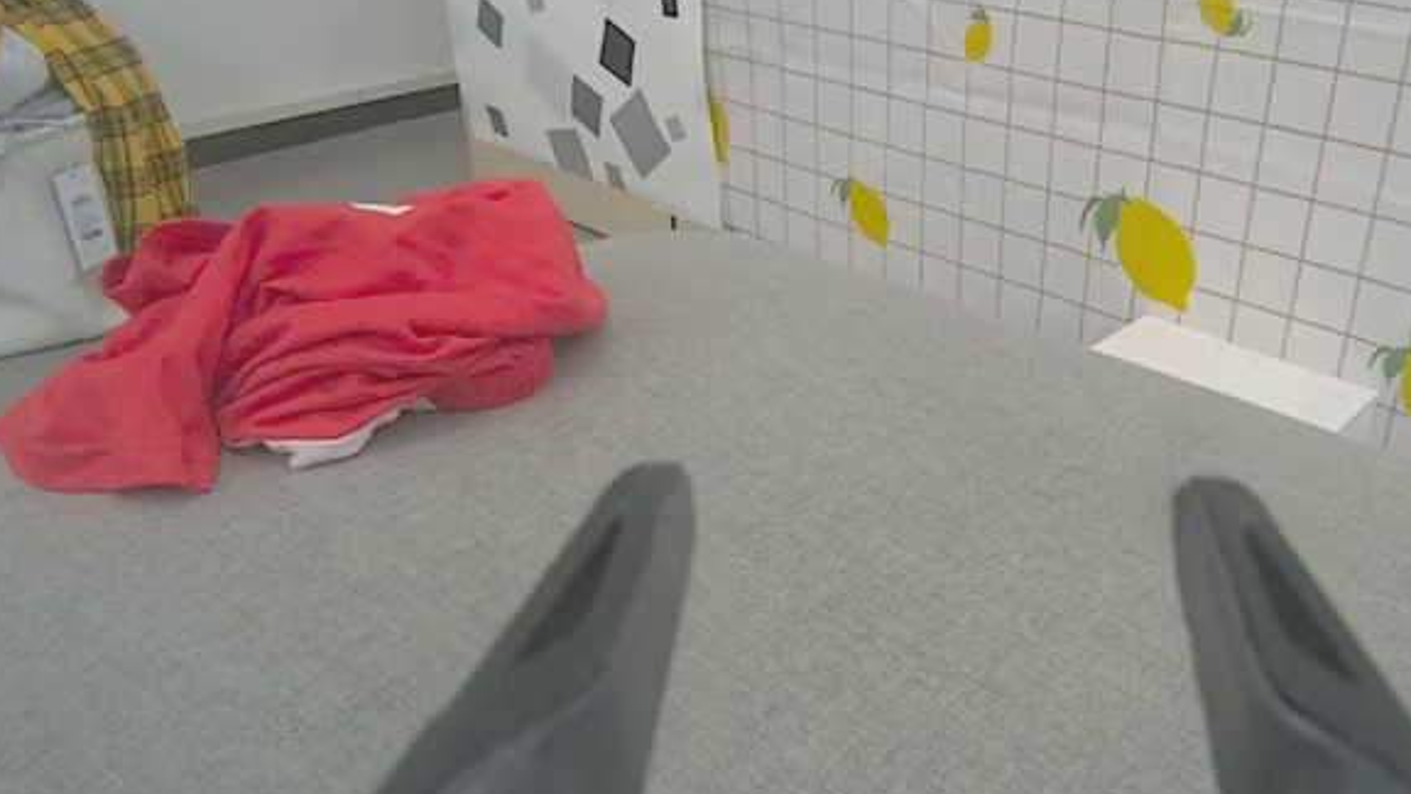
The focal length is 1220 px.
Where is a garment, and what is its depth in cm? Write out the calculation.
Pixel: (327, 314)
Edges: (255, 212), (319, 441)
Size in the image = √((319 − 255)² + (441 − 212)²) = 238 px
Physical size ≈ 9.0 cm
Depth = focal length × physical size ÷ size in the image = 1220 × 9.0 ÷ 238 = 46.1 cm
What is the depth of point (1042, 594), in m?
0.366
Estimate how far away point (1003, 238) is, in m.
1.158
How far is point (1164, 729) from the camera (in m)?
0.317
